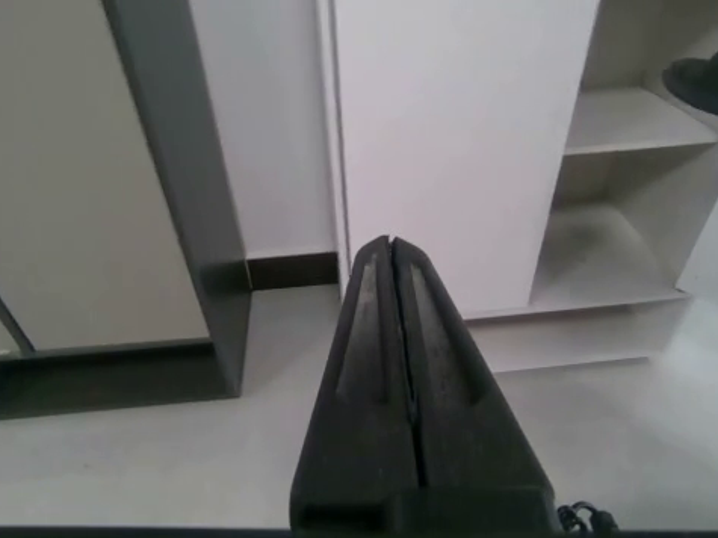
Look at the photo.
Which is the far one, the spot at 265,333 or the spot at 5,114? The spot at 265,333 sits farther back.
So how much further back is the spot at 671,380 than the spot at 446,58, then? It's 11.4 inches farther away.
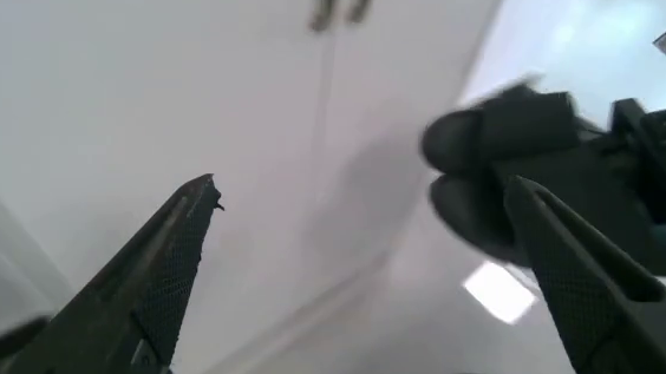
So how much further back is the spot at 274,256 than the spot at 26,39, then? It's 9.3 inches farther away.
